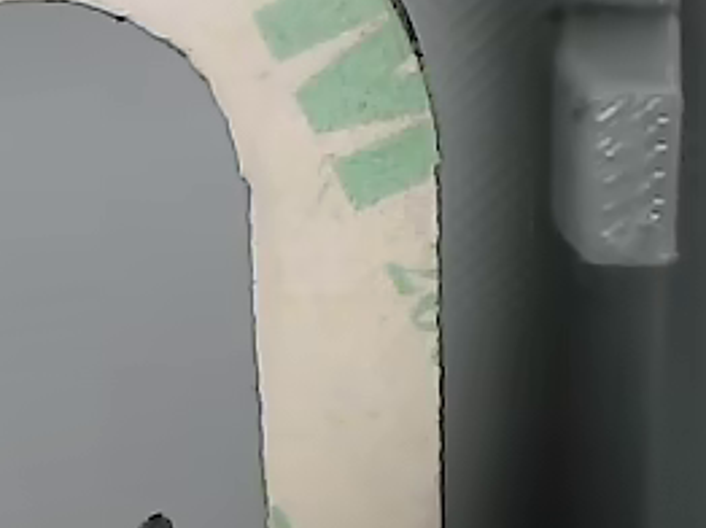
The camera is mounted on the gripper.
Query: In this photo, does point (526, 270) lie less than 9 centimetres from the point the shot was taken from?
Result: No.
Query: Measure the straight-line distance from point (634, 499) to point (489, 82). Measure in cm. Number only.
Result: 3.8
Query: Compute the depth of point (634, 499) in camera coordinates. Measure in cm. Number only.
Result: 15.3
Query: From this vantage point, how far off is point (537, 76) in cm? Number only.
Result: 14.0
